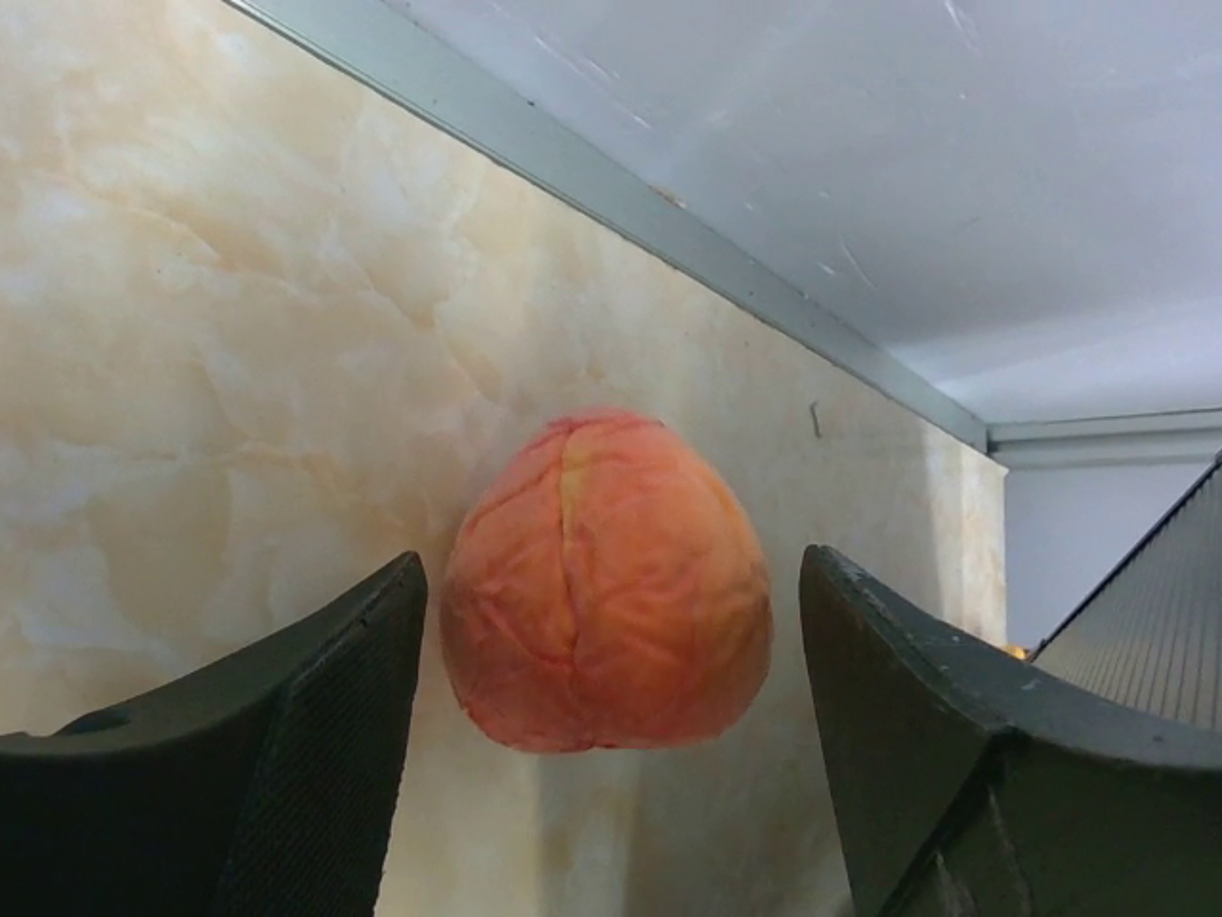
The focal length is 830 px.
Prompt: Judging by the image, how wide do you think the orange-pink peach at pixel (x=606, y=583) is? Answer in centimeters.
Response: 5.5 centimeters.

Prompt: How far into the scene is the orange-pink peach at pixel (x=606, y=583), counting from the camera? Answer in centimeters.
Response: 12.5 centimeters.

